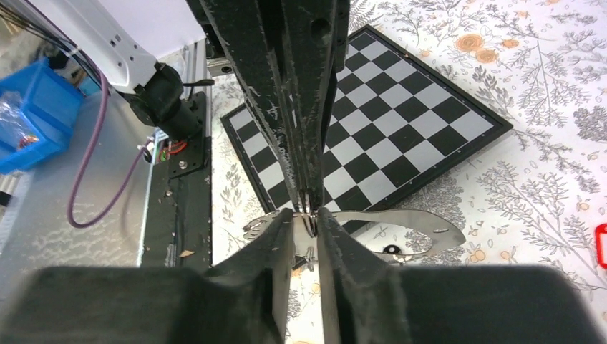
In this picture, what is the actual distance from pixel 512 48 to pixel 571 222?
274mm

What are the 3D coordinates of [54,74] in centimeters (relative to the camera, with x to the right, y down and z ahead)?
(-60.7, -24.3, 73.6)

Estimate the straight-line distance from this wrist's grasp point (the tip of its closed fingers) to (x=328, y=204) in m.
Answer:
0.249

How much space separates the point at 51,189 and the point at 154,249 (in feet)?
1.189

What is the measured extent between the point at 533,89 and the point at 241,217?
437mm

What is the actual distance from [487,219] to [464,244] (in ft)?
0.131

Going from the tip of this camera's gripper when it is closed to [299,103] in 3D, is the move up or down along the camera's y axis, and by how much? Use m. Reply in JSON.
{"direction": "up", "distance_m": 0.048}

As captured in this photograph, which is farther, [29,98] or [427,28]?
[29,98]

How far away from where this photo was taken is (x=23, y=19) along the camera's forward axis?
643 mm

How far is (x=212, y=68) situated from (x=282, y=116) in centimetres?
7.0

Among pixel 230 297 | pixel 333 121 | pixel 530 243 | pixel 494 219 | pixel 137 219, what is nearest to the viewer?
pixel 230 297

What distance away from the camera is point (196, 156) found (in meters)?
0.542

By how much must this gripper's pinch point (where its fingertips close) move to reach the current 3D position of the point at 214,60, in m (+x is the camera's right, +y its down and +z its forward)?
(-0.050, -0.082, 0.021)

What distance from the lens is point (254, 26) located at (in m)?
0.113

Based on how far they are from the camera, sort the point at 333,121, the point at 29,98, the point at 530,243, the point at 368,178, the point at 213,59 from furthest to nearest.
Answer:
the point at 29,98 → the point at 333,121 → the point at 368,178 → the point at 530,243 → the point at 213,59

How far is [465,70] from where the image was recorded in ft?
1.504

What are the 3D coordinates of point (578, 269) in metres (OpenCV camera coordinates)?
(0.263, 0.090, 0.296)

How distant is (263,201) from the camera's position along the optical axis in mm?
432

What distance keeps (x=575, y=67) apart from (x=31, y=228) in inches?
37.40

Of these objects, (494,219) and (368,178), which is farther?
(368,178)

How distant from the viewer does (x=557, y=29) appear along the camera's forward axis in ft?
1.452

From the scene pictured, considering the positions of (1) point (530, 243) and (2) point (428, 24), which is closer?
(1) point (530, 243)

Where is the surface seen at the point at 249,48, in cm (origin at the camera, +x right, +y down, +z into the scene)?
(-2.2, -4.8, 11.8)

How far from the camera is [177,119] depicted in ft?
1.754

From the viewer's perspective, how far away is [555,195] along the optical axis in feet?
1.098

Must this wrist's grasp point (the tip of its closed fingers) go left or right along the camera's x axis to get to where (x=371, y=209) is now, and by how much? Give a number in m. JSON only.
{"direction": "right", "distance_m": 0.079}

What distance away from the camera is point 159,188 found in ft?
1.764
